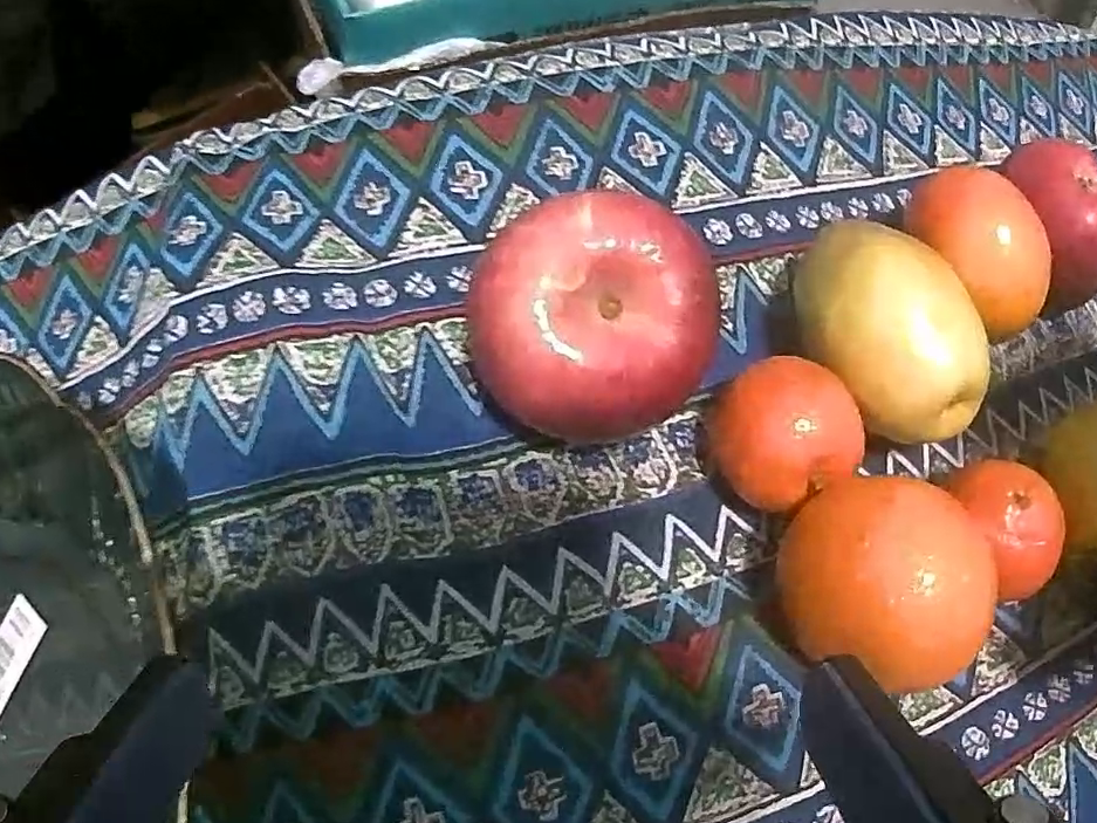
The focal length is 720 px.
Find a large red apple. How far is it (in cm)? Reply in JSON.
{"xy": [595, 310], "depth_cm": 17.9}
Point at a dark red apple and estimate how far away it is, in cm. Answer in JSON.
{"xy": [1063, 224], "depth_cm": 20.8}
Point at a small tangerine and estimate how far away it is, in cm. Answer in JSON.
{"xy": [786, 427], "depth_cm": 18.8}
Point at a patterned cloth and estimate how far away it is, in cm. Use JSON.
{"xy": [391, 506], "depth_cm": 20.4}
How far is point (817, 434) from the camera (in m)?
0.187
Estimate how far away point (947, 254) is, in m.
0.204
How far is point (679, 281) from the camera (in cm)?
18.3
